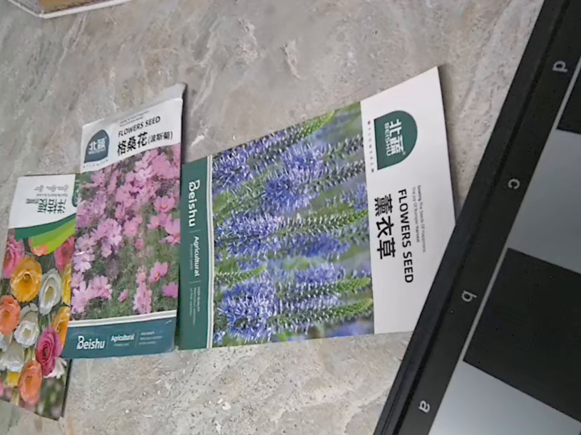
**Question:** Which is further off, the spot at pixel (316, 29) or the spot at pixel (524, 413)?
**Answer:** spot at pixel (316, 29)

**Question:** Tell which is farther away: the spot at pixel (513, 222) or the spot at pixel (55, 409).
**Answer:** spot at pixel (55, 409)

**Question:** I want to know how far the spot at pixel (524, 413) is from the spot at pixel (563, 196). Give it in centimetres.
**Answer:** 6.7

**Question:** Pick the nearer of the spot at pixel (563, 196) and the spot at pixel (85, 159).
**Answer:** spot at pixel (563, 196)

